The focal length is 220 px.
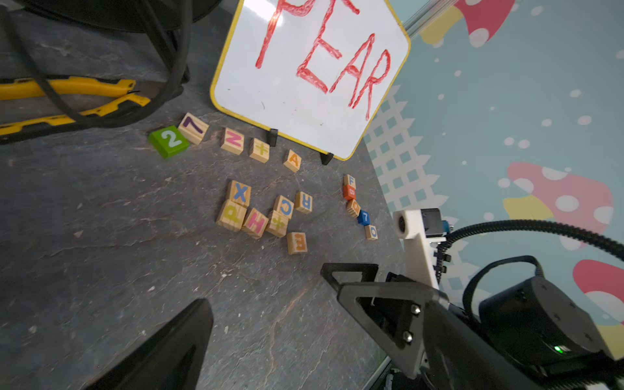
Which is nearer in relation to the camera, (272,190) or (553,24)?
(272,190)

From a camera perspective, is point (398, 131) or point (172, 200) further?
point (398, 131)

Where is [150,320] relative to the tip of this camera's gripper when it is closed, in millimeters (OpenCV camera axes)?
(-153, 65, 108)

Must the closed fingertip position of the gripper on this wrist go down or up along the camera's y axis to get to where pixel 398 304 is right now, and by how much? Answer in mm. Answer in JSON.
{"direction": "down", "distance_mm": 49}

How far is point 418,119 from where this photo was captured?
66.2 centimetres

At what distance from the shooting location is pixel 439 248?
0.833 feet

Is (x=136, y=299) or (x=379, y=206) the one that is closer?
(x=136, y=299)

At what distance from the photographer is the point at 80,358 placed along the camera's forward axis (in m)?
0.167

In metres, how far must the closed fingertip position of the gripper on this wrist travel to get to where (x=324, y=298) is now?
0.290

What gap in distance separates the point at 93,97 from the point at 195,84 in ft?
0.417

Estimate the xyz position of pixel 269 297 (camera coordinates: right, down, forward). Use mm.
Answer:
(-62, 136, 293)

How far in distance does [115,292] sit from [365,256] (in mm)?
420

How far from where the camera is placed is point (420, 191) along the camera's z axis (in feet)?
2.143

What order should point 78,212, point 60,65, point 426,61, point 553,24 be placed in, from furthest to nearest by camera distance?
point 426,61 → point 553,24 → point 60,65 → point 78,212

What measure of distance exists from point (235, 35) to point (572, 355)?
0.439 metres

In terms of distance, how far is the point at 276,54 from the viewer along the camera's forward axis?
0.322 metres

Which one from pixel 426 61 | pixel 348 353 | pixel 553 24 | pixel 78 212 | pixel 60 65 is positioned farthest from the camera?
pixel 426 61

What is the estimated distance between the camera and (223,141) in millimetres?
322

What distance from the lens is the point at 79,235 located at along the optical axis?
0.191 metres

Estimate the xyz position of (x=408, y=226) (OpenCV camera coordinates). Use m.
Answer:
(0.104, 0.039, 0.244)

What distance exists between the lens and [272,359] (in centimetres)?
26.7

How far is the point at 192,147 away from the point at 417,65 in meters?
0.678

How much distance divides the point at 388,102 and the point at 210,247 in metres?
0.683

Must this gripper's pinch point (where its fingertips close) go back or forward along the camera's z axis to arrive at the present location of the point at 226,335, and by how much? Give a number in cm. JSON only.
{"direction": "forward", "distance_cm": 14.6}

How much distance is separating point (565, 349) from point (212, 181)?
37.6 centimetres

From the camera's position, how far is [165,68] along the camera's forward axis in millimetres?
305

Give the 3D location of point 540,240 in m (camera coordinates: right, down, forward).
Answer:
(0.504, 0.108, 0.485)
